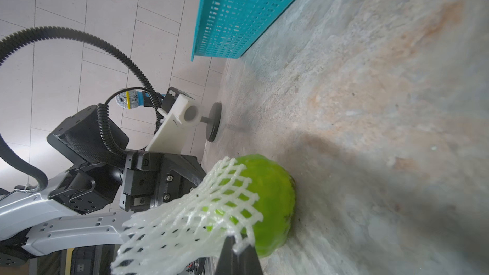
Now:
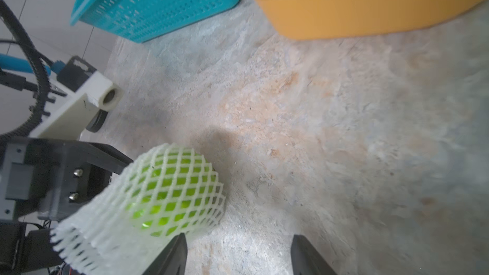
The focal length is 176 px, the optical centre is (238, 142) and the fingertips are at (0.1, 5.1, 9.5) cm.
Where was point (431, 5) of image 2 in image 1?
out of view
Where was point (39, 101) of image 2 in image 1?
[157, 126]
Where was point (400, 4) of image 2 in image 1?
out of view
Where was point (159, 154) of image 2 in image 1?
[224, 166]
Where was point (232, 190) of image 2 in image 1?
[326, 216]
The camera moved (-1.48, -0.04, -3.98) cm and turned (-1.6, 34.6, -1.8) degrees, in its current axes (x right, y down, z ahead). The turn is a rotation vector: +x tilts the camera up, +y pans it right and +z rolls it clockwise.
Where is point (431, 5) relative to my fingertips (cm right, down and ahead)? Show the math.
In image 1: out of view, so can't triangulate
Depth ≈ 9.2 cm
Right of the camera ≈ 10.1 cm
Down from the camera ≈ -6.7 cm
From the fingertips = (right, down, depth) - fingertips = (10.1, -6.7, 9.2) - (0.1, 5.1, 9.5) = (10.0, -11.8, -0.3) cm
If I closed now, would that point be between the fingertips? no
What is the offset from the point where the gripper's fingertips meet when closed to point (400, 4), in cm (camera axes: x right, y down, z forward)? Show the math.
In image 1: out of view, so can't triangulate
Depth ≈ 9.4 cm
Right of the camera ≈ 8.7 cm
Down from the camera ≈ -6.9 cm
From the fingertips = (right, down, depth) - fingertips = (8.7, -6.9, 9.4) - (0.1, 5.1, 9.5) = (8.6, -12.0, -0.1) cm
If I closed now, would that point be between the fingertips? no
